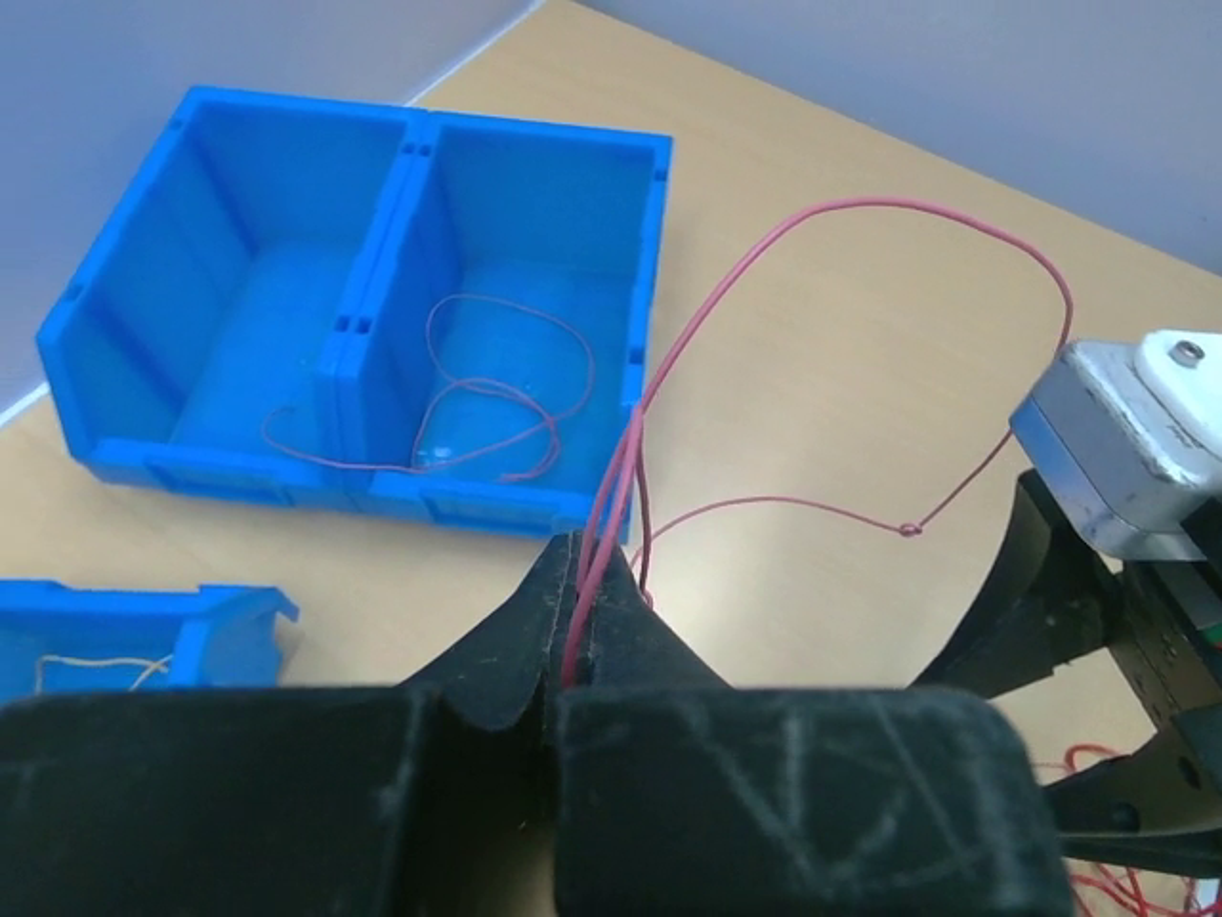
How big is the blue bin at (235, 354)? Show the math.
Physical size ≈ 29.9 cm
Edges: (77, 273), (646, 341)
Size in the image = √((646 - 77)² + (341 - 273)²) = 573 px
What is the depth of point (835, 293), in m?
0.552
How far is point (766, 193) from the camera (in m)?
0.600
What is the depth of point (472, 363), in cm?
50.1
